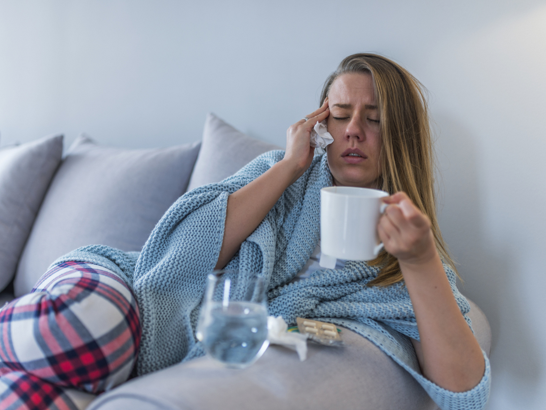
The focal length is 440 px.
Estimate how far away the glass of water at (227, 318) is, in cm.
56.1
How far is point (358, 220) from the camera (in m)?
0.633
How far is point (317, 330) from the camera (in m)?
0.757
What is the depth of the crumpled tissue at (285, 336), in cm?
69.6
